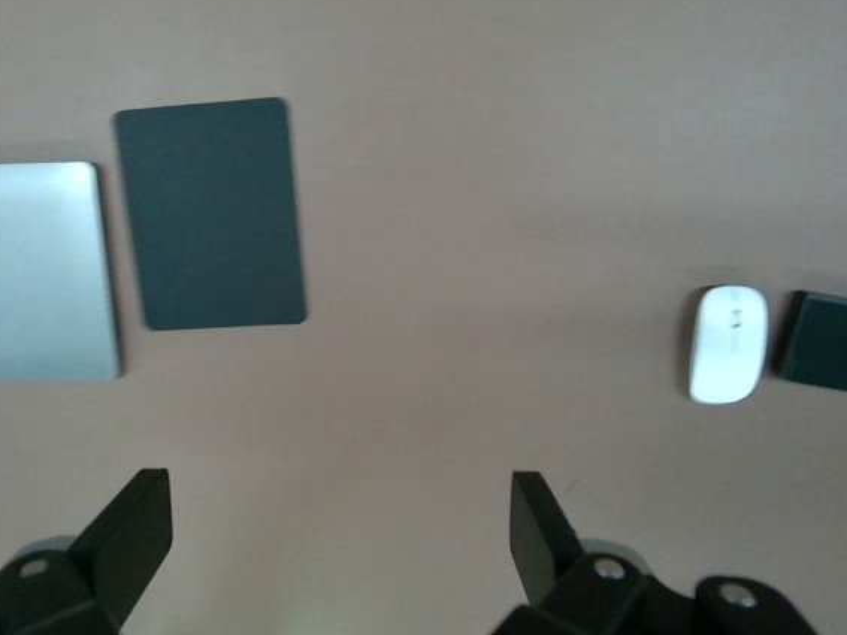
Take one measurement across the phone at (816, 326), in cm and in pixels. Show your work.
True size ~ 8.4 cm
Opposite edges: (809, 384), (821, 295)
Size in pixels = sqrt((821 - 809)**2 + (384 - 295)**2) = 90 px
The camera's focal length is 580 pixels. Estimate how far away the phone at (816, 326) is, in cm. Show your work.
Distance from the camera = focal length * true size / size in pixels = 580 * 8.4 / 90 = 54.1 cm
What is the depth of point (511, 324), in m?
0.545
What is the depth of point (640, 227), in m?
0.522
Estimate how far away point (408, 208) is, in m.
0.528
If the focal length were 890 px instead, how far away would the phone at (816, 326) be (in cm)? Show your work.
Distance from the camera = focal length * true size / size in pixels = 890 * 8.4 / 90 = 83.1 cm
